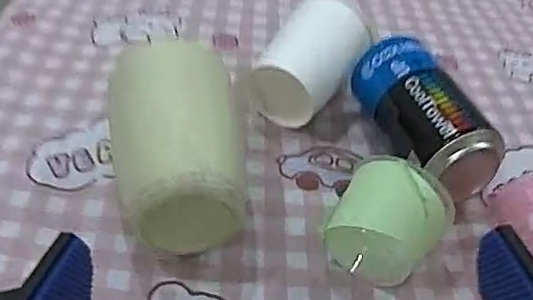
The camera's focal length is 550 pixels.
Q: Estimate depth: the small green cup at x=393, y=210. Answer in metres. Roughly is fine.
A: ~0.27 metres.
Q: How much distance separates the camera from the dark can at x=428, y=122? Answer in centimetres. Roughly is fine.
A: ~32 centimetres.
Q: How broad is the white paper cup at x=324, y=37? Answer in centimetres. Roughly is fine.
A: ~6 centimetres.
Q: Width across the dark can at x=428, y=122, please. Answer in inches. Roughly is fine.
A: ~2 inches.
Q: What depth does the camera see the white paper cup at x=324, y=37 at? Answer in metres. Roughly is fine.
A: ~0.39 metres.
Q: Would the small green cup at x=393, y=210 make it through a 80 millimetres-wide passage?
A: Yes.
